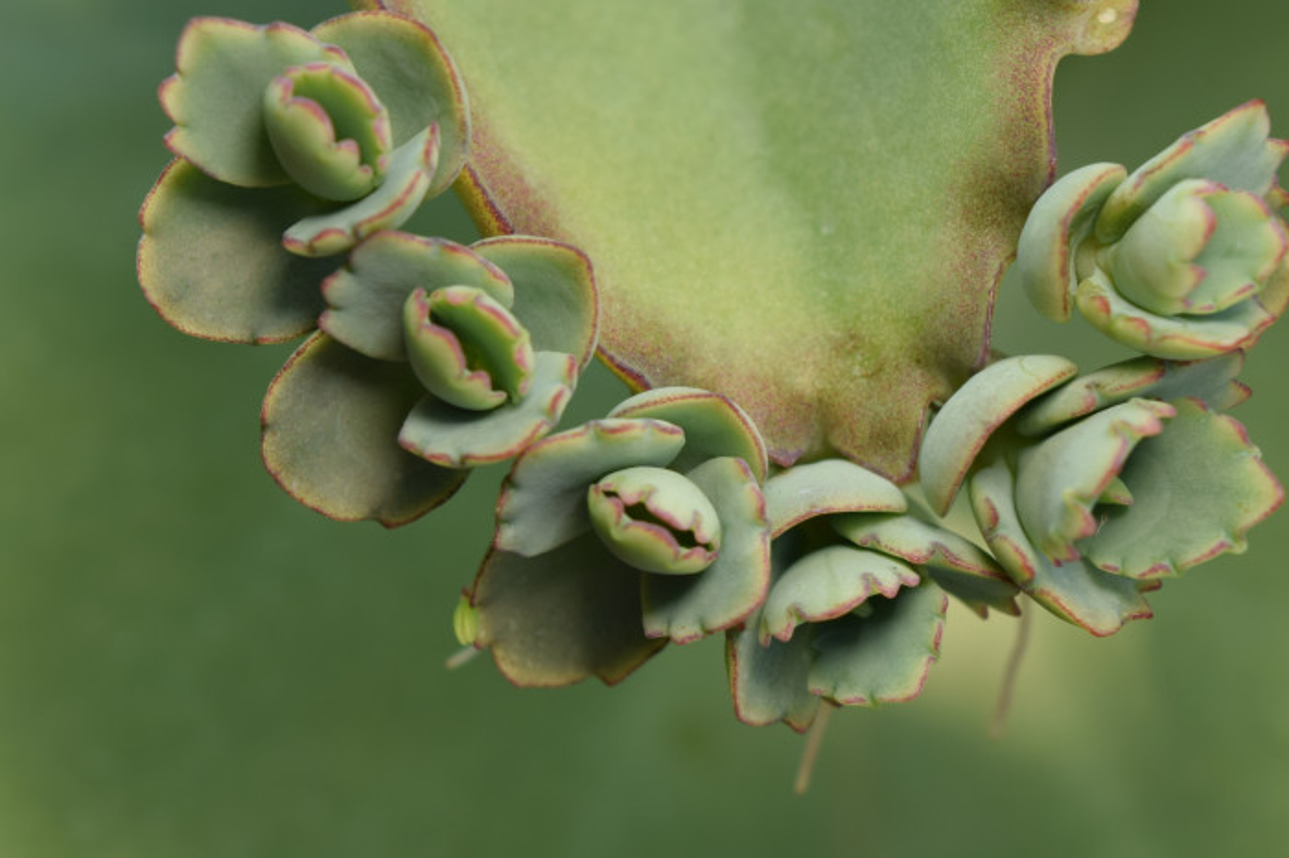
Question: the depth at the succulent plant at [1098, 474]? Give it in centimeters.
Answer: 8.1 cm

Question: Need depth of the cluster of plantlets along leaf edge at [698, 457] from the camera. Give it in centimeters.
Answer: 8.5 cm

Question: In three-dimensional space, how far apart are the cluster of plantlets along leaf edge at [698, 457] and the succulent plant at [1098, 474]? Give it in centimeters.
Answer: 1.4 cm

